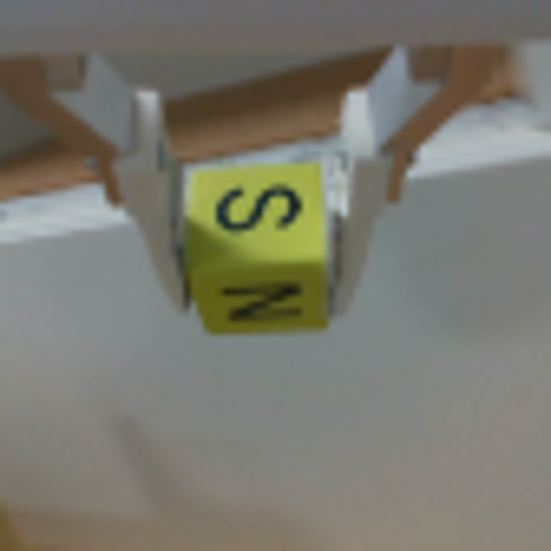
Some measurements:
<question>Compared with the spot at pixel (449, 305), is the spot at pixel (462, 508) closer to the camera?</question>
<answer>no</answer>
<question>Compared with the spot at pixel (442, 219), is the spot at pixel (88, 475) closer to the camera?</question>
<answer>no</answer>
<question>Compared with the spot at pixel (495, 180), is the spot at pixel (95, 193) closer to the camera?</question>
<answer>no</answer>
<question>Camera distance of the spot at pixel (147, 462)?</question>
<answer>41.3 centimeters from the camera.</answer>
